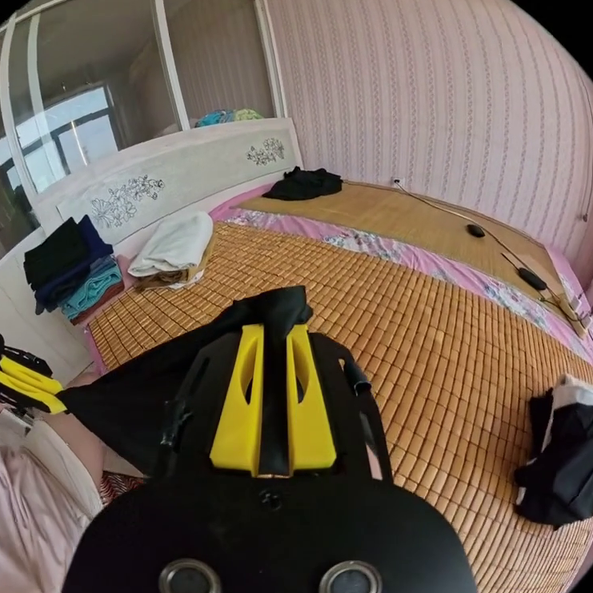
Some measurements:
Question: Estimate depth: the point at column 438, row 152. Use a full sentence.
Answer: The point at column 438, row 152 has a depth from the camera of 1.534 metres.

Question: Measure how far the point at column 355, row 196 and the point at column 269, row 178 are from each other. Use a full sentence.
Answer: A string stretched from the point at column 355, row 196 to the point at column 269, row 178 would measure 0.844 metres.

Question: Where along the depth axis is the point at column 418, row 488, counting from the camera? Use a full sentence.
Answer: The photo places the point at column 418, row 488 at a depth of 0.323 metres.

Question: I need to know: is the point at column 355, row 196 over 1 metre from the camera? (yes/no)
Answer: Yes.

Question: How far into the scene is the point at column 373, row 347, counting from the camera? Use a full sentence.
Answer: Relative to the camera, the point at column 373, row 347 sits at a depth of 0.621 metres.

Question: What's the length of the vector from the point at column 418, row 488 to the point at column 462, row 242? Use a full sentence.
Answer: The point at column 418, row 488 and the point at column 462, row 242 are 1.278 metres apart.

Question: Please tell me the depth of the point at column 269, row 178 as seen from the camera. Use a full sentence.
Answer: The estimated depth of the point at column 269, row 178 from the camera is 2.000 metres.

